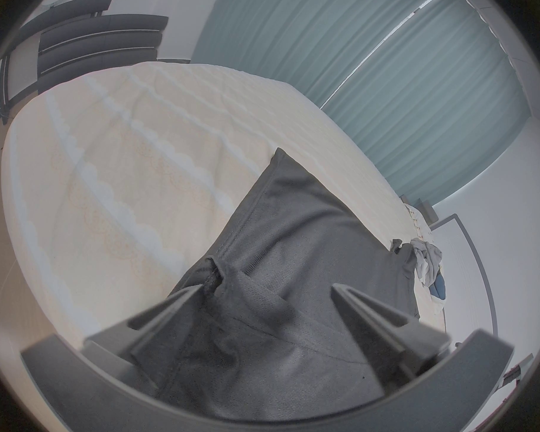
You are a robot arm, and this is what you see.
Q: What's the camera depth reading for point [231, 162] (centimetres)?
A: 18.2
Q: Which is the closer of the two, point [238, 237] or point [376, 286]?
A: point [238, 237]
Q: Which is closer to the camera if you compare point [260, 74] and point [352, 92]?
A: point [352, 92]
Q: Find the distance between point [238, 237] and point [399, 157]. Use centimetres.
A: 178.8
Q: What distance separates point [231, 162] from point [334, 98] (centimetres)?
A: 148.6
